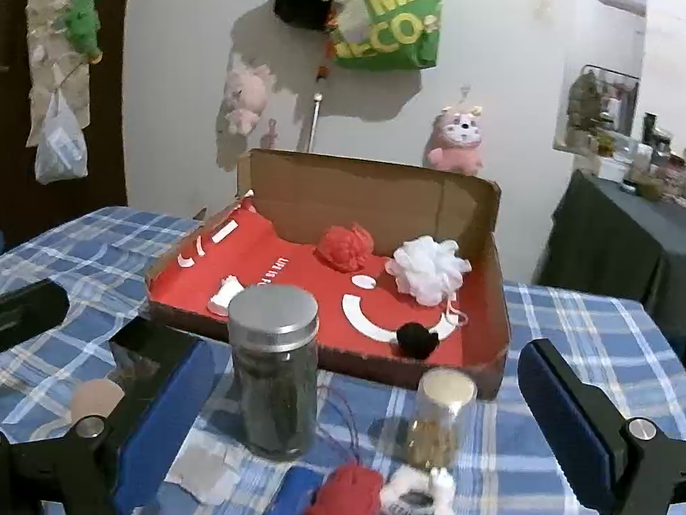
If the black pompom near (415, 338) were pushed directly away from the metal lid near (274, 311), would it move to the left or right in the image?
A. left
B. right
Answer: B.
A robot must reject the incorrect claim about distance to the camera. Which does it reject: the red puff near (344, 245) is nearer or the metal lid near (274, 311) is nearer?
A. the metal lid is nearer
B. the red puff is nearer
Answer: B.
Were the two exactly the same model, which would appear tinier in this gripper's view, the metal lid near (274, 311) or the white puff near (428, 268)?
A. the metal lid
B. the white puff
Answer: B.
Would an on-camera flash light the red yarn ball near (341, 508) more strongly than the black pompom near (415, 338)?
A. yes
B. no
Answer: A.
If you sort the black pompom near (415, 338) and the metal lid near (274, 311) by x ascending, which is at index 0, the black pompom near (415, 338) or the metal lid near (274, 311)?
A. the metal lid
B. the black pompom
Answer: A.
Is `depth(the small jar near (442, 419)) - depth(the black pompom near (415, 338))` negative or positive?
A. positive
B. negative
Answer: B.
